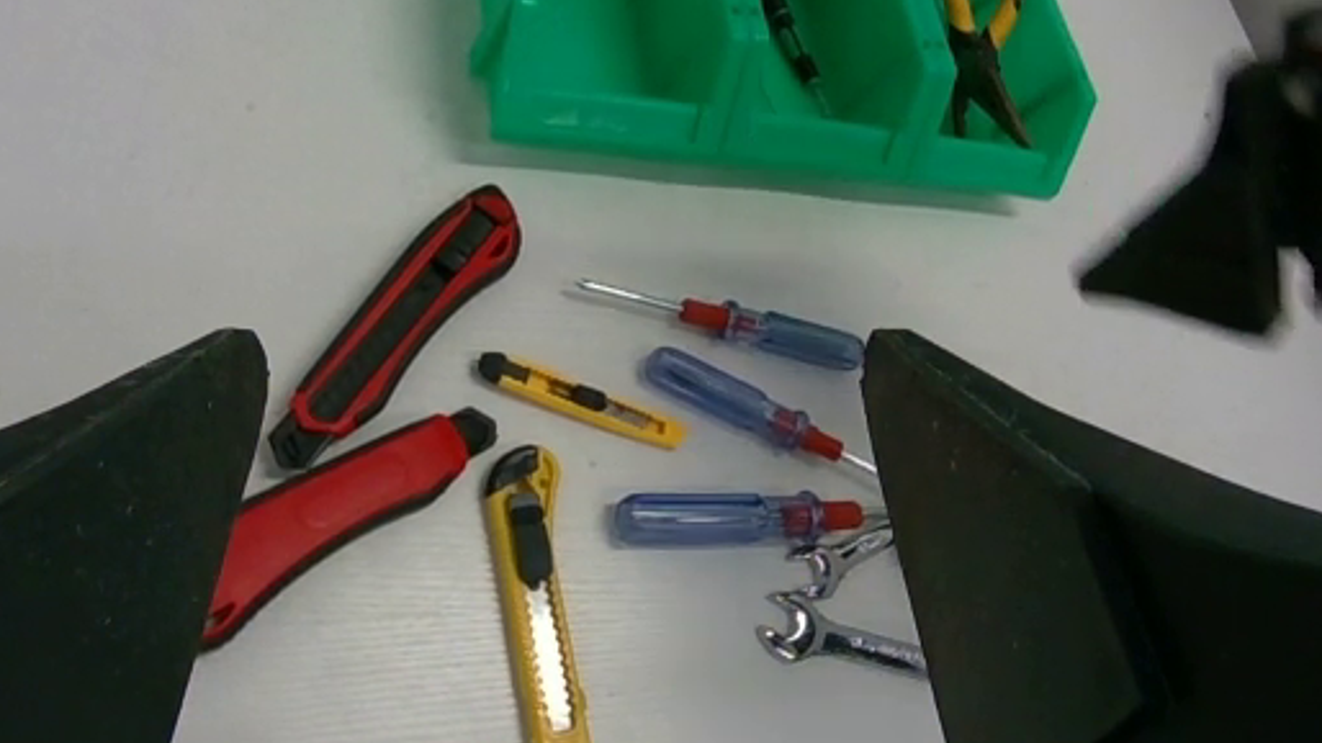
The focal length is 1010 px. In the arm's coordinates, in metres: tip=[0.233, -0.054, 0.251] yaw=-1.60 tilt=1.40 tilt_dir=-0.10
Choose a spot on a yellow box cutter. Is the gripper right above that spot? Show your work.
Yellow box cutter: at (523, 484)
Where the gripper would land: (307, 607)
Error right in the image ≈ 0.080 m
Error up in the image ≈ 0.052 m
Image right, in the arm's axes = (cos(yaw), sin(yaw)) = (cos(-1.60), sin(-1.60)) = (-0.029, -1.000)
Image up, in the arm's axes = (-sin(yaw), cos(yaw)) = (1.000, -0.029)
Move = error right × image right + error up × image up = 0.080 × (-0.029, -1.000) + 0.052 × (1.000, -0.029) = (0.050, -0.082) m
Goal = tip + move = (0.233, -0.054) + (0.050, -0.082) = (0.283, -0.136) m
Length of the move = √(0.050² + (-0.082)²) = 0.096 m
Lined up (within 0.02 m)? 0.096 ≥ 0.02, so no
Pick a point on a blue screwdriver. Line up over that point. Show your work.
Blue screwdriver: at (767, 330)
Where the gripper would land: (307, 607)
Error right in the image ≈ 0.201 m
Error up in the image ≈ 0.140 m
Image right, in the arm's axes = (cos(yaw), sin(yaw)) = (cos(-1.60), sin(-1.60)) = (-0.029, -1.000)
Image up, in the arm's axes = (-sin(yaw), cos(yaw)) = (1.000, -0.029)
Move = error right × image right + error up × image up = 0.201 × (-0.029, -1.000) + 0.140 × (1.000, -0.029) = (0.134, -0.205) m
Goal = tip + move = (0.233, -0.054) + (0.134, -0.205) = (0.367, -0.259) m
Length of the move = √(0.134² + (-0.205)²) = 0.245 m
Lined up before moving (within 0.02 m)? 0.245 ≥ 0.02, so no
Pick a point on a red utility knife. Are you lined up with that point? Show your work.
Red utility knife: at (466, 250)
Where the gripper would land: (307, 607)
Error right in the image ≈ 0.047 m
Error up in the image ≈ 0.149 m
Image right, in the arm's axes = (cos(yaw), sin(yaw)) = (cos(-1.60), sin(-1.60)) = (-0.029, -1.000)
Image up, in the arm's axes = (-sin(yaw), cos(yaw)) = (1.000, -0.029)
Move = error right × image right + error up × image up = 0.047 × (-0.029, -1.000) + 0.149 × (1.000, -0.029) = (0.148, -0.051) m
Goal = tip + move = (0.233, -0.054) + (0.148, -0.051) = (0.381, -0.105) m
Length of the move = √(0.148² + (-0.051)²) = 0.157 m
Lined up (within 0.02 m)? 0.157 ≥ 0.02, so no
